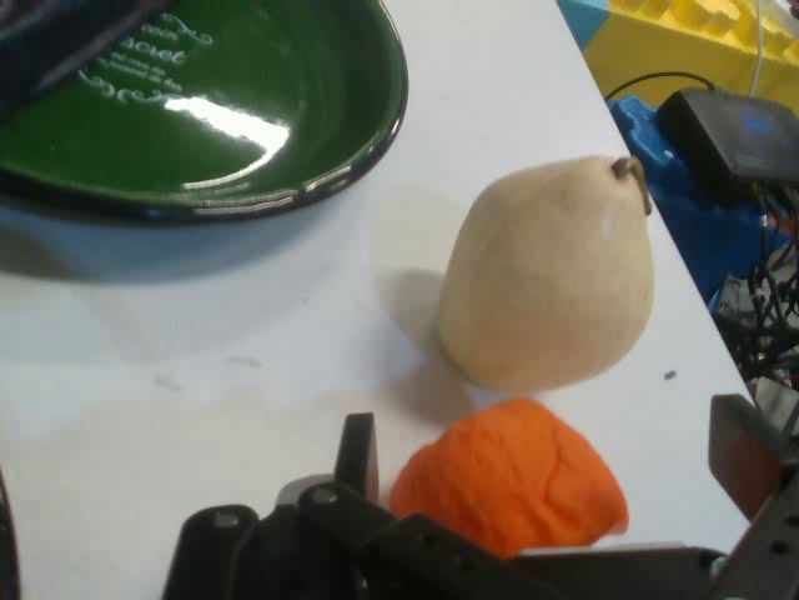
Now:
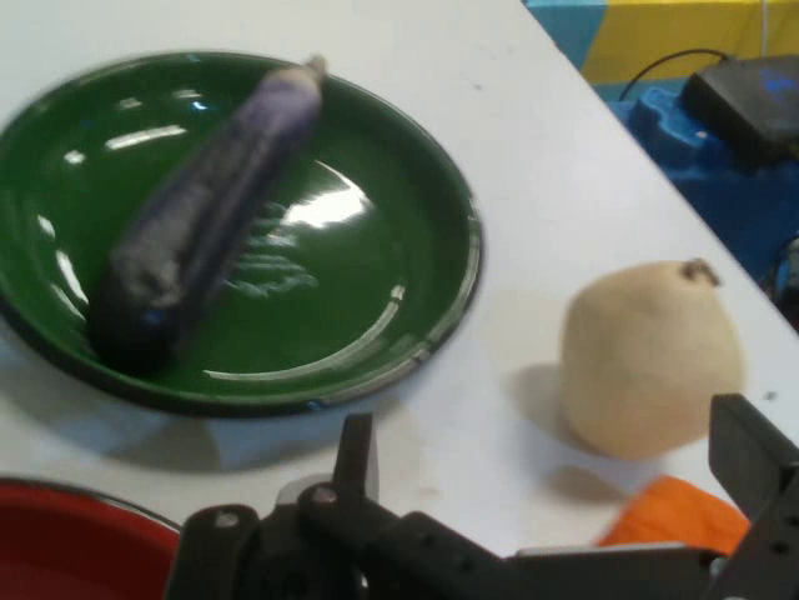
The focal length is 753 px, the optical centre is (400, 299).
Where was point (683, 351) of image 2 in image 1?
[588, 257]
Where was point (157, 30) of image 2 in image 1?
out of view
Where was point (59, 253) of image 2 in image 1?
out of view
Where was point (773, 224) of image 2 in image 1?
[715, 266]
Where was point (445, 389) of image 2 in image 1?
[308, 262]
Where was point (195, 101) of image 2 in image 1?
out of view
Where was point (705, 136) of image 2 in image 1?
[672, 157]
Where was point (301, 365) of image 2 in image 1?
[138, 184]
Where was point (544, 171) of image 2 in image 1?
[496, 87]
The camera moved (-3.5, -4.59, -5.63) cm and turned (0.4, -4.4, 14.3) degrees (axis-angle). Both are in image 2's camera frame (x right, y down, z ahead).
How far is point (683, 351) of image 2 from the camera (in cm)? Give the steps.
Same point in image 1: (588, 257)
Lens distortion: small
Corrected for the turn = (588, 257) rotated by (-0.4, 4.4, -14.3) degrees = (634, 208)
Shift in y = 208 - 351 = -143 px
Pixels from centre = 208 - 299 = -91 px
Depth = (focal length * move down - pixels from centre * move ahead) / shift = (753 * (-4.59) - (-91) * (-5.63)) / (-143) = (-3456.27 - 512.33) / (-143) = -3968.6 / (-143) = 27.8 cm
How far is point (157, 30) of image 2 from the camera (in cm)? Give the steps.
Same point in image 1: out of view, so can't triangulate
Estimated depth: about 46.2 cm
